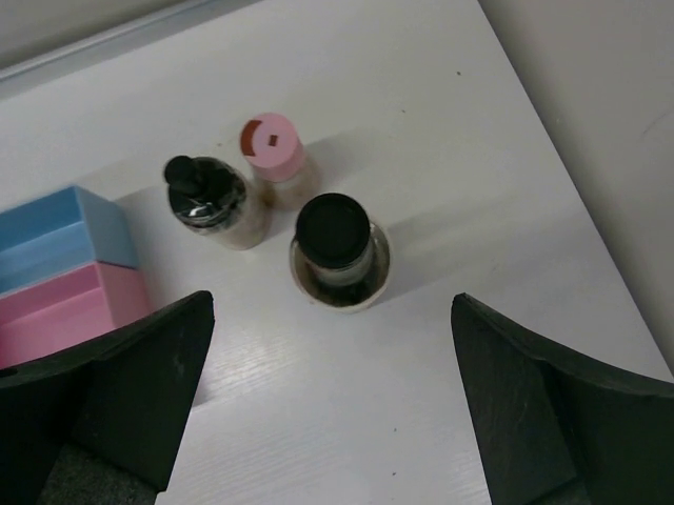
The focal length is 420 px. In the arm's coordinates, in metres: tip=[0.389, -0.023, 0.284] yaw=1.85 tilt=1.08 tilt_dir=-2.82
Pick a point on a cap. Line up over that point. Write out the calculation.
Cap: at (333, 223)
Spot straight below the gripper: (360, 323)
Offset right in the image ≈ 0.000 m
Offset up in the image ≈ 0.031 m
Image right, in the arm's axes = (cos(yaw), sin(yaw)) = (cos(1.85), sin(1.85)) = (-0.276, 0.961)
Image up, in the arm's axes = (-sin(yaw), cos(yaw)) = (-0.961, -0.276)
Move = offset right · image right + offset up · image up = 0.000 · (-0.276, 0.961) + 0.031 · (-0.961, -0.276) = (-0.030, -0.009) m
Target = tip + move = (0.389, -0.023) + (-0.030, -0.009) = (0.359, -0.032) m
Distance to move = √((-0.030)² + (-0.009)²) = 0.031 m
Lined up to begin with (within 0.02 m)? 0.031 ≥ 0.02, so no
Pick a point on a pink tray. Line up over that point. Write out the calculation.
Pink tray: at (92, 300)
Spot straight below the gripper: (360, 323)
Offset right in the image ≈ -0.271 m
Offset up in the image ≈ 0.019 m
Image right, in the arm's axes = (cos(yaw), sin(yaw)) = (cos(1.85), sin(1.85)) = (-0.276, 0.961)
Image up, in the arm's axes = (-sin(yaw), cos(yaw)) = (-0.961, -0.276)
Move = offset right · image right + offset up · image up = -0.271 · (-0.276, 0.961) + 0.019 · (-0.961, -0.276) = (0.057, -0.266) m
Target = tip + move = (0.389, -0.023) + (0.057, -0.266) = (0.446, -0.289) m
Distance to move = √(0.057² + (-0.266)²) = 0.272 m
Lined up to begin with (within 0.02 m)? 0.272 ≥ 0.02, so no
